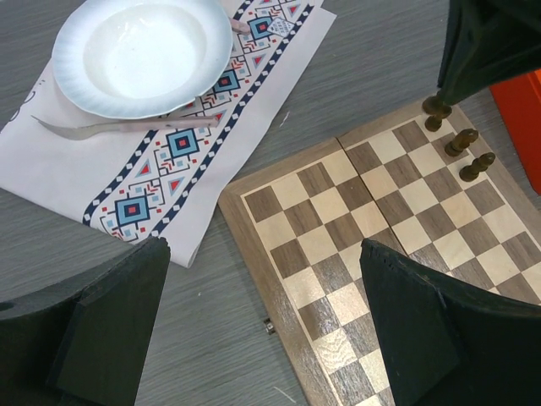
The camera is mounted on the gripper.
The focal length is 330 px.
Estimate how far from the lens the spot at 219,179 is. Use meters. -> 0.361 m
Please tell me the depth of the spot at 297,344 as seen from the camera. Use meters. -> 0.298 m
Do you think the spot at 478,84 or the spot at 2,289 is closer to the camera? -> the spot at 478,84
